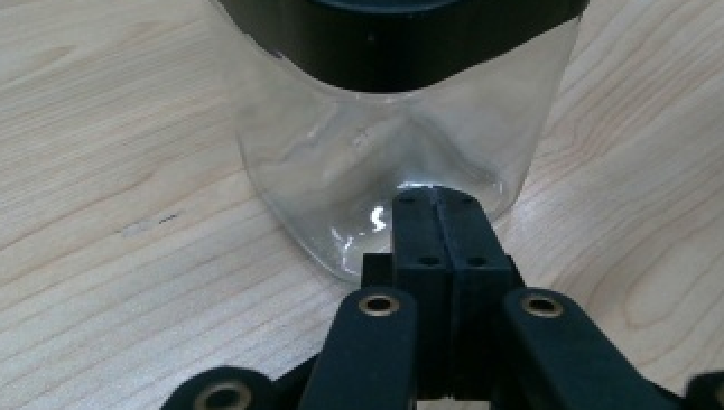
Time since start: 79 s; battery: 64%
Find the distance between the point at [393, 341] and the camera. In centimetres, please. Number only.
6.4

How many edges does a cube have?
12 edges

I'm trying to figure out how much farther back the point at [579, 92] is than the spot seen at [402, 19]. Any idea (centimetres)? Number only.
12.5

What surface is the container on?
It is on a light wood-grain surface.

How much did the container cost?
Can't tell from the photo

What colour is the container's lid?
Black

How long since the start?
79 s

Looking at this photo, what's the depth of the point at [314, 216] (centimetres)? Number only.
14.8

